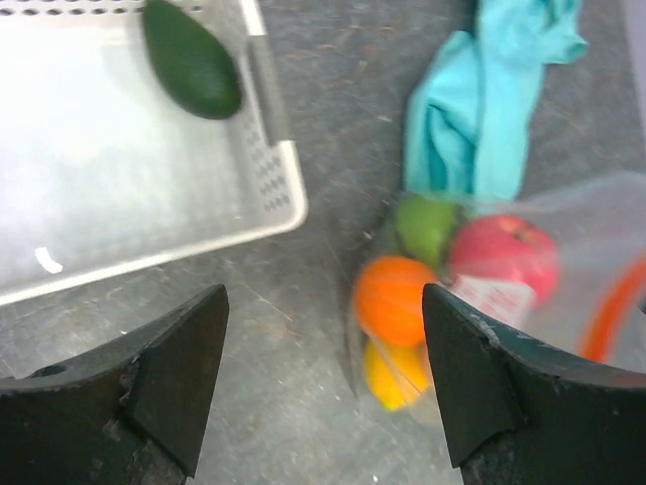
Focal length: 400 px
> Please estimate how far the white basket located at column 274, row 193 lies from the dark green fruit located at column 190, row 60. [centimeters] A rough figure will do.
12 centimeters
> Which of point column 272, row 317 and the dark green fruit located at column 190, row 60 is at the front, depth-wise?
The dark green fruit located at column 190, row 60
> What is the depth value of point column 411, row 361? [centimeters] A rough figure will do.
33 centimeters
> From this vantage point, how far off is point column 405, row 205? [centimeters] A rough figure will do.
37 centimeters
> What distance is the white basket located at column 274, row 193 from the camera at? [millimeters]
323 millimeters
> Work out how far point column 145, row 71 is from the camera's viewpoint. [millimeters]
330 millimeters
